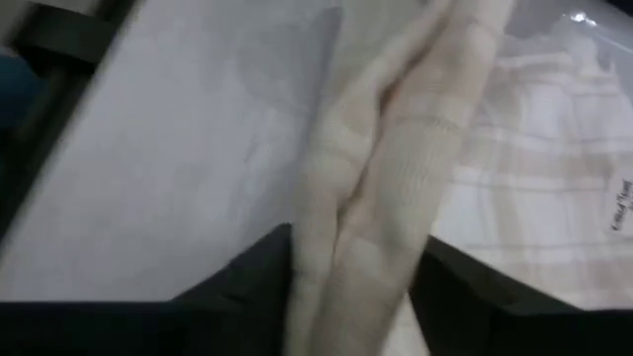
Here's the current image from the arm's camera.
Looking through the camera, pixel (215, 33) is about 18 cm away.
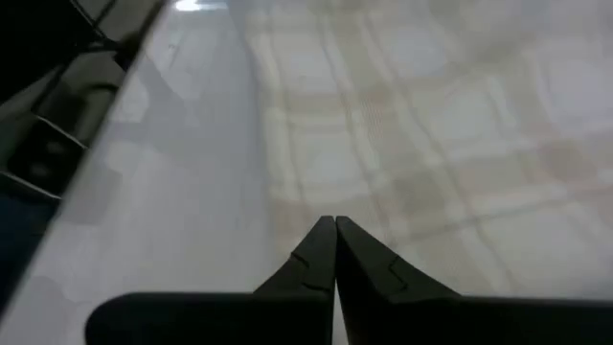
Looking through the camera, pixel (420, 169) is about 17 cm away.
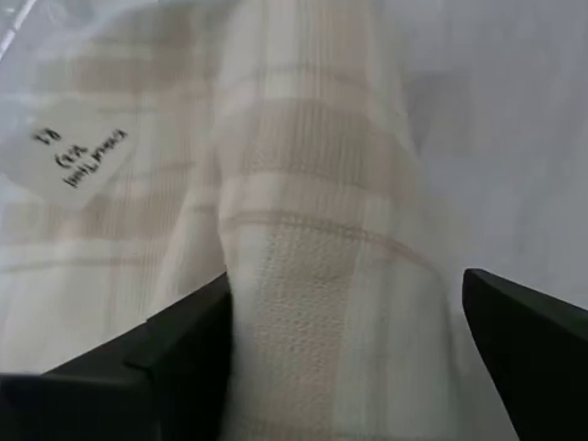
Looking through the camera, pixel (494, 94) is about 15 cm away.
